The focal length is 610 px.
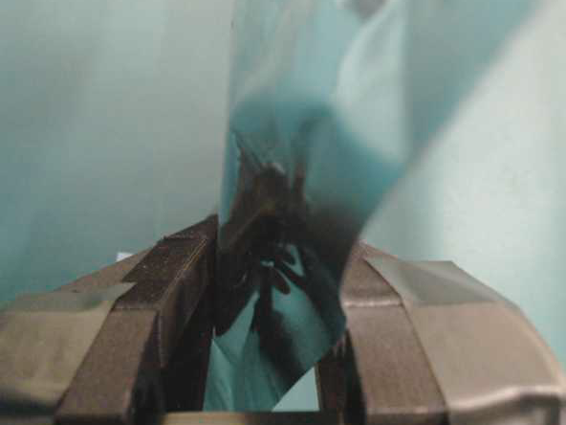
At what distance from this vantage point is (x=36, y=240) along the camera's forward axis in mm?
151

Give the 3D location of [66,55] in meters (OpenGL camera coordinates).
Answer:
(-0.062, 0.045, -0.174)

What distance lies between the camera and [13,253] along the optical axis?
0.149 metres

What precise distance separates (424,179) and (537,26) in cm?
6.9

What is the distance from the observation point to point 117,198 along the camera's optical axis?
15.7 cm

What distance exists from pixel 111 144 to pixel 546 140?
12.4cm

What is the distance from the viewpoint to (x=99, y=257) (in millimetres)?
151

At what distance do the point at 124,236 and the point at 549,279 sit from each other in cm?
11.2

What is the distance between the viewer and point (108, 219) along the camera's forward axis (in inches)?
6.08

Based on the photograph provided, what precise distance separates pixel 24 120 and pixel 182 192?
4.8 cm

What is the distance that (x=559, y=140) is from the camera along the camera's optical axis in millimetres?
178

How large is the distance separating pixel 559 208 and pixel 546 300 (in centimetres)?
2.7

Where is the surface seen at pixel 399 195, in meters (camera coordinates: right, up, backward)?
(0.033, 0.005, -0.174)

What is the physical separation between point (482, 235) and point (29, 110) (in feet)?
0.420

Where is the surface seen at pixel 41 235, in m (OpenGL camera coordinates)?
(-0.060, -0.006, -0.151)

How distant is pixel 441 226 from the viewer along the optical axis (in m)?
0.166

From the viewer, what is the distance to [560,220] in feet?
0.550

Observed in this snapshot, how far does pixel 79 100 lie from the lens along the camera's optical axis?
16.8 cm
